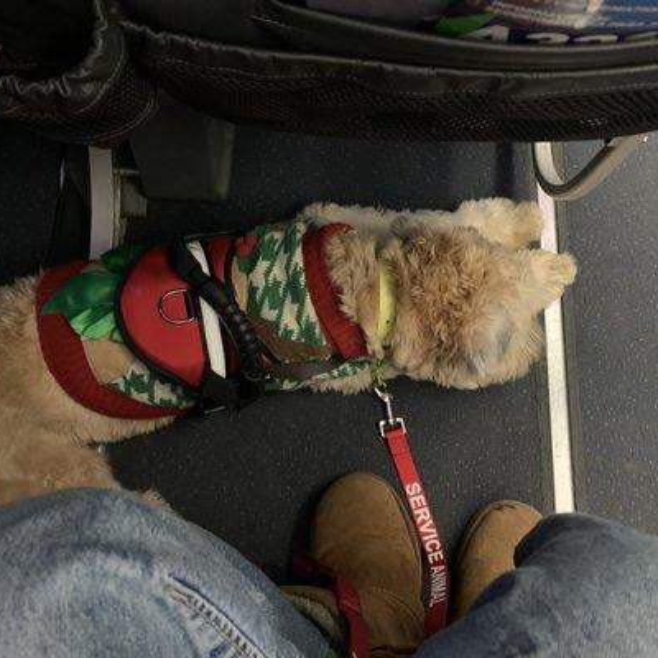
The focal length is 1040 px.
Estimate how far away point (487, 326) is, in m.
0.820
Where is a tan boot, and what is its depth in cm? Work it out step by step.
Position in the image: (370, 560)
Edges: (342, 477), (403, 653)
Apparent size = √((403 - 342)² + (653 - 477)²) = 186 px
Actual size ≈ 17.1 cm
Distance from the camera = focal length · actual size / apparent size = 1040 · 17.1 / 186 = 95.6 cm
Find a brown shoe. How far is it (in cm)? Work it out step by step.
Position in the image: (489, 548)
Edges: (453, 619), (518, 502)
Apparent size = √((518 - 453)² + (619 - 502)²) = 134 px
Actual size ≈ 12.4 cm
Distance from the camera = focal length · actual size / apparent size = 1040 · 12.4 / 134 = 96.2 cm
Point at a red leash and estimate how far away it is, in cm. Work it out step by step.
Position in the image: (417, 512)
Edges: (384, 384), (443, 627)
Apparent size = √((443 - 384)² + (627 - 384)²) = 250 px
Actual size ≈ 23.1 cm
Distance from the camera = focal length · actual size / apparent size = 1040 · 23.1 / 250 = 96.1 cm
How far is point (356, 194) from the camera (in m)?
1.015
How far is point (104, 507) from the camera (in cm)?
63.1
